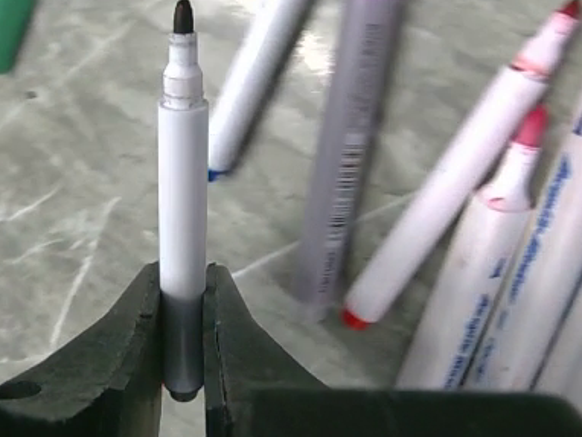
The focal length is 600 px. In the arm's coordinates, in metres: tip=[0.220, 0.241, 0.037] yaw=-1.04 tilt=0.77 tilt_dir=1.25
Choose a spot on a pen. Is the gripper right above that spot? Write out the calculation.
Pen: pixel (183, 108)
Going straight down, the gripper lands at: (240, 244)
Gap right in the picture ≈ 0.020 m, after correcting for the viewing angle (in raw pixels, the point is left of the landing spot)
Gap up in the picture ≈ 0.048 m
Picture right, in the arm's axes = (cos(yaw), sin(yaw)) = (cos(-1.04), sin(-1.04)) = (0.506, -0.862)
Picture up, in the arm's axes = (-sin(yaw), cos(yaw)) = (0.862, 0.506)
Move = gap right × picture right + gap up × picture up = 0.020 × (0.506, -0.862) + 0.048 × (0.862, 0.506) = (0.051, 0.007) m
New position = tip + move = (0.220, 0.241) + (0.051, 0.007) = (0.271, 0.248) m
Distance to move = √(0.051² + 0.007²) = 0.051 m
Lined up (within 0.02 m)? 0.051 ≥ 0.02, so no
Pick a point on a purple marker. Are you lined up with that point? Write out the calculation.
Purple marker: pixel (366, 44)
Going straight down, the gripper lands at: (240, 244)
Gap right in the picture ≈ 0.036 m
Gap up in the picture ≈ 0.057 m
Picture right, in the arm's axes = (cos(yaw), sin(yaw)) = (cos(-1.04), sin(-1.04)) = (0.506, -0.862)
Picture up, in the arm's axes = (-sin(yaw), cos(yaw)) = (0.862, 0.506)
Move = gap right × picture right + gap up × picture up = 0.036 × (0.506, -0.862) + 0.057 × (0.862, 0.506) = (0.067, -0.002) m
New position = tip + move = (0.220, 0.241) + (0.067, -0.002) = (0.287, 0.239) m
Distance to move = √(0.067² + (-0.002)²) = 0.067 m
Lined up (within 0.02 m)? 0.067 ≥ 0.02, so no
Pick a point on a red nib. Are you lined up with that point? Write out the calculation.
Red nib: pixel (532, 131)
Going straight down, the gripper lands at: (240, 244)
Gap right in the picture ≈ 0.069 m
Gap up in the picture ≈ 0.041 m
Picture right, in the arm's axes = (cos(yaw), sin(yaw)) = (cos(-1.04), sin(-1.04)) = (0.506, -0.862)
Picture up, in the arm's axes = (-sin(yaw), cos(yaw)) = (0.862, 0.506)
Move = gap right × picture right + gap up × picture up = 0.069 × (0.506, -0.862) + 0.041 × (0.862, 0.506) = (0.070, -0.039) m
New position = tip + move = (0.220, 0.241) + (0.070, -0.039) = (0.290, 0.202) m
Distance to move = √(0.070² + (-0.039)²) = 0.080 m
Lined up (within 0.02 m)? 0.080 ≥ 0.02, so no
